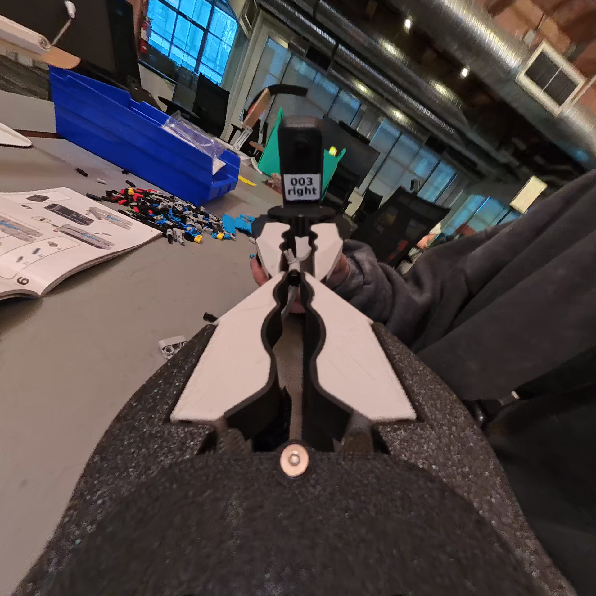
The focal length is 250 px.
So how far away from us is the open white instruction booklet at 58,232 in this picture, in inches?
9.7 inches
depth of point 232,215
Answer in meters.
0.575 meters
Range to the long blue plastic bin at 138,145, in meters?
0.449 meters
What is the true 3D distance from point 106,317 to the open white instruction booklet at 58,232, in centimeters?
11.5 centimeters
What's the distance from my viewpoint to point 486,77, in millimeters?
3004 millimeters
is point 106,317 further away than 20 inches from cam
no
